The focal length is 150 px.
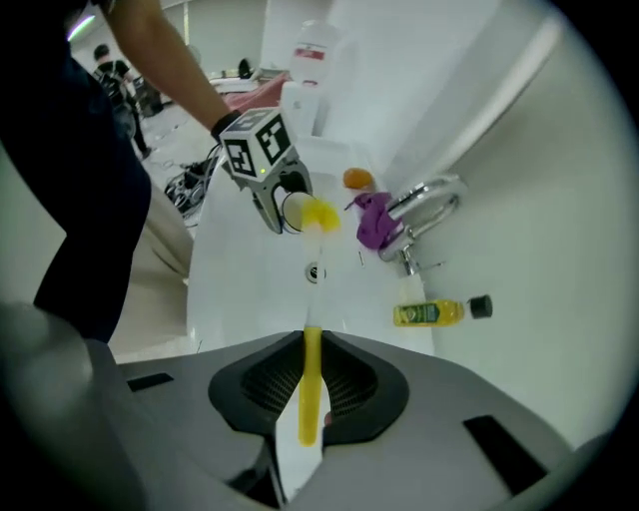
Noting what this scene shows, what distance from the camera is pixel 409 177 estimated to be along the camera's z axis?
352 millimetres

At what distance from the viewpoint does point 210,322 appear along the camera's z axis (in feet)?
0.795

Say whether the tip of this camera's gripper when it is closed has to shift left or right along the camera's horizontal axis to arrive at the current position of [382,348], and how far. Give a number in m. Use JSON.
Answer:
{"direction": "right", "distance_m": 0.045}

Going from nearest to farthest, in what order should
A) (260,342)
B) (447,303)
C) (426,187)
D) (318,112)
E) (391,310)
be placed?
(260,342) → (426,187) → (447,303) → (391,310) → (318,112)

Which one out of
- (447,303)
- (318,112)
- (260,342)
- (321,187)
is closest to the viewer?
(260,342)

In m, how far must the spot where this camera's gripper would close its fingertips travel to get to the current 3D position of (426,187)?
0.179

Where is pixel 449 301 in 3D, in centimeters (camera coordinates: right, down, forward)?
(22.8, 8.4, 20.4)

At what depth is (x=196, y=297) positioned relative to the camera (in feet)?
0.800

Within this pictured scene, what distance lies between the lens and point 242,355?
6.7 centimetres

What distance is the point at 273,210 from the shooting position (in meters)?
0.249

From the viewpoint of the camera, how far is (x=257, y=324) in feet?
0.962

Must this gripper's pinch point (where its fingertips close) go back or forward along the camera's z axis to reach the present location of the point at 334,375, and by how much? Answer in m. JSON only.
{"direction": "back", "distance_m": 0.024}

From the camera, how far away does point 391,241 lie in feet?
1.086

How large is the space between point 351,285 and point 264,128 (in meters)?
0.343

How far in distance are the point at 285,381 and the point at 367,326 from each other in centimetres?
29.3

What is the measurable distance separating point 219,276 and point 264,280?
99mm

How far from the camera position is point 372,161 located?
480 millimetres

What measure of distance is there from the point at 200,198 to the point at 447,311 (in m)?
1.393

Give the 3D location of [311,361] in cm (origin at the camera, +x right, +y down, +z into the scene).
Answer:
(-0.5, 8.1, 9.8)

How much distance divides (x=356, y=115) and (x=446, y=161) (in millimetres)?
545

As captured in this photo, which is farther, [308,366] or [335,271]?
[335,271]

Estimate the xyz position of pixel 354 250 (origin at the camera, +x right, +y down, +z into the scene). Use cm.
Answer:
(10.0, -0.8, 39.4)

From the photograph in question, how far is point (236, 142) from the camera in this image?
145mm

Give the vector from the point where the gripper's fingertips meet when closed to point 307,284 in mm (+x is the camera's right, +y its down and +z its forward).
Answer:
(-17, 21, 242)

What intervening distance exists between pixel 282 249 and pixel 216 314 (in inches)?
8.14

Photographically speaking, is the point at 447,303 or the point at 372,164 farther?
the point at 372,164
